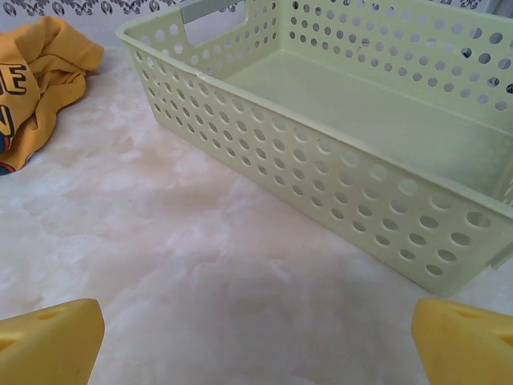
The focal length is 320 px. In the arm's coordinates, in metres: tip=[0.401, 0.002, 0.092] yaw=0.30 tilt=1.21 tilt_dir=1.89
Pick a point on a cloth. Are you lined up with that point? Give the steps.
Cloth: at (46, 56)
Going straight down, the gripper lands at: (262, 383)
Offset right in the image ≈ -0.191 m
Offset up in the image ≈ 0.248 m
Image right, in the arm's axes = (cos(yaw), sin(yaw)) = (cos(0.30), sin(0.30)) = (0.955, 0.296)
Image up, in the arm's axes = (-sin(yaw), cos(yaw)) = (-0.296, 0.955)
Move = offset right · image right + offset up · image up = -0.191 · (0.955, 0.296) + 0.248 · (-0.296, 0.955) = (-0.256, 0.180) m
New position = tip + move = (0.401, 0.002) + (-0.256, 0.180) = (0.145, 0.182) m
Distance to move = √((-0.256)² + 0.180²) = 0.313 m
Lined up (within 0.02 m)? 0.313 ≥ 0.02, so no
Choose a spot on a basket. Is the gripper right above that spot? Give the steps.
Basket: at (367, 112)
Going straight down, the gripper lands at: (262, 383)
Offset right in the image ≈ 0.104 m
Offset up in the image ≈ 0.227 m
Image right, in the arm's axes = (cos(yaw), sin(yaw)) = (cos(0.30), sin(0.30)) = (0.955, 0.296)
Image up, in the arm's axes = (-sin(yaw), cos(yaw)) = (-0.296, 0.955)
Move = offset right · image right + offset up · image up = 0.104 · (0.955, 0.296) + 0.227 · (-0.296, 0.955) = (0.032, 0.248) m
New position = tip + move = (0.401, 0.002) + (0.032, 0.248) = (0.433, 0.250) m
Distance to move = √(0.032² + 0.248²) = 0.250 m
Lined up (within 0.02 m)? 0.250 ≥ 0.02, so no
